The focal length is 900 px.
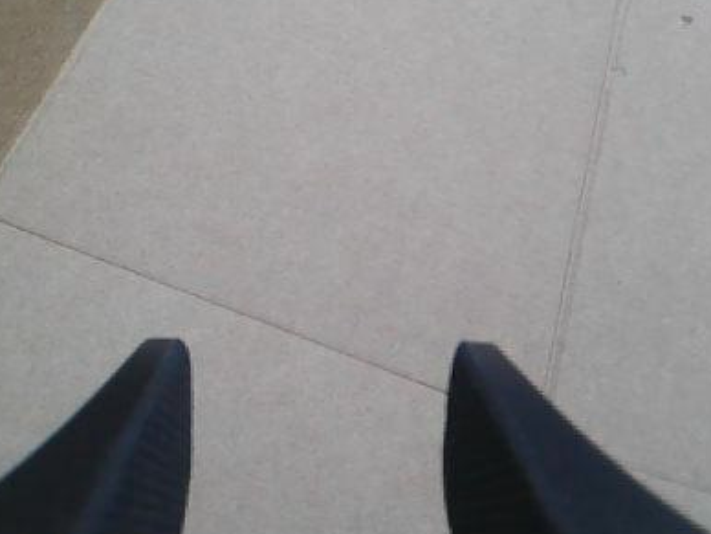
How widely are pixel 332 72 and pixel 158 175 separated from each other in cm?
8.0

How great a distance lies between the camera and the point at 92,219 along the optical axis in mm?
312

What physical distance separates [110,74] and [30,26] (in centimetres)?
4.3

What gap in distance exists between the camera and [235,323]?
0.967ft

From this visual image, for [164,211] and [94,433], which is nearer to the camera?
[94,433]

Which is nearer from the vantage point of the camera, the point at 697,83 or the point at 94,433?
the point at 94,433

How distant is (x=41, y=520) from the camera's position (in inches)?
3.07

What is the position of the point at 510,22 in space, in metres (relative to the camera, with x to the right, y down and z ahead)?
(0.063, -0.098, 0.362)

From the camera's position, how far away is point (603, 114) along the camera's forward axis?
1.118 feet

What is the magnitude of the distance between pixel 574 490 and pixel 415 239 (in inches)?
8.93

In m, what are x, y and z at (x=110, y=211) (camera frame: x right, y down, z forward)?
(-0.086, -0.019, 0.313)

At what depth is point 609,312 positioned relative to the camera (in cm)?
30.3

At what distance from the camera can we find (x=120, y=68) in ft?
1.133

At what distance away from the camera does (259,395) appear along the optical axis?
0.284 meters

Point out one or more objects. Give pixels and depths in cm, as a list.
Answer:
- flat box (367,44): 35.4 cm

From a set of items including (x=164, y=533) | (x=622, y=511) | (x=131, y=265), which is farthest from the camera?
(x=131, y=265)

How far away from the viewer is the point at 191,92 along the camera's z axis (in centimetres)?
34.0

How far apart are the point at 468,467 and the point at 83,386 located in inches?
7.78
